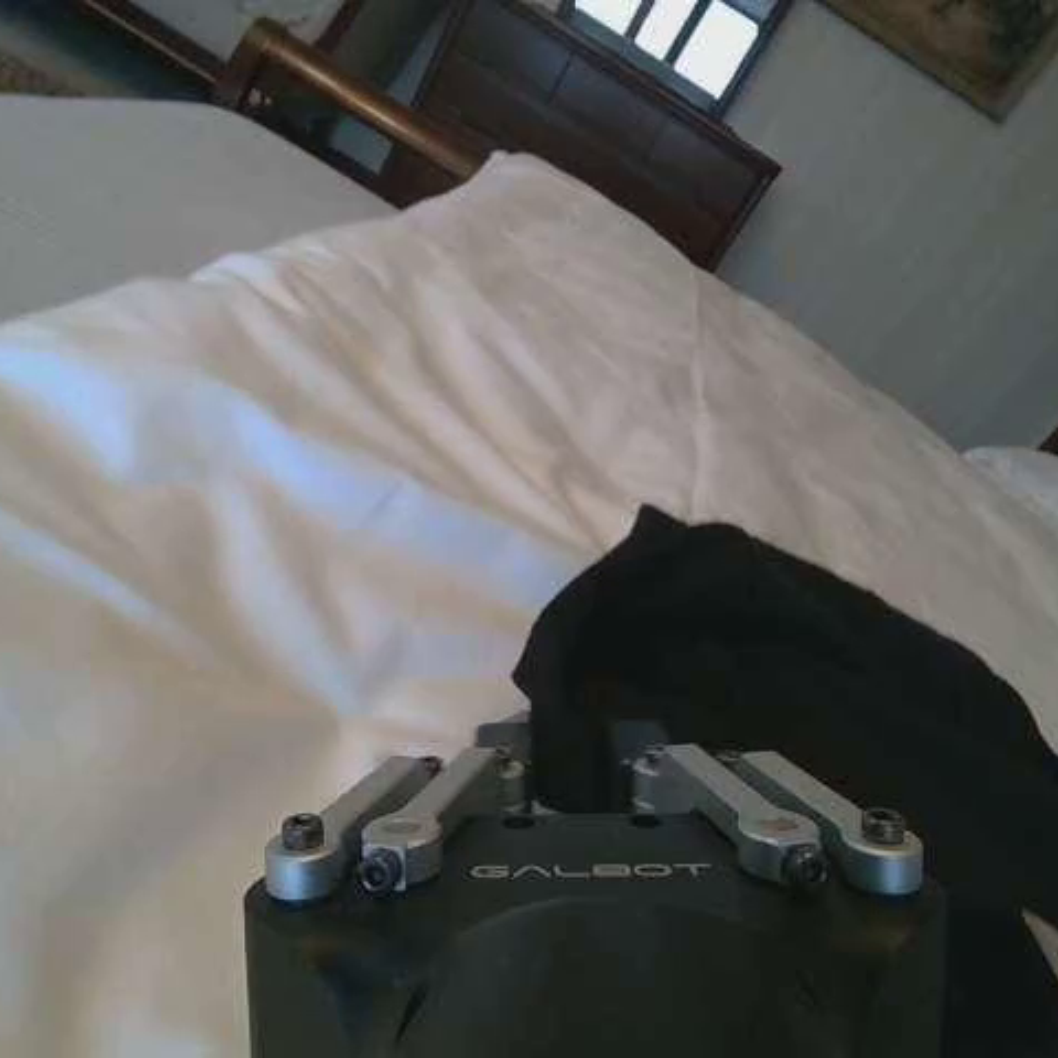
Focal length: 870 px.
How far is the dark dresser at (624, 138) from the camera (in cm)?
280.5
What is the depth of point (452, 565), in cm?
30.4
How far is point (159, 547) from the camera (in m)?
0.250
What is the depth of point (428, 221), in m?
0.750
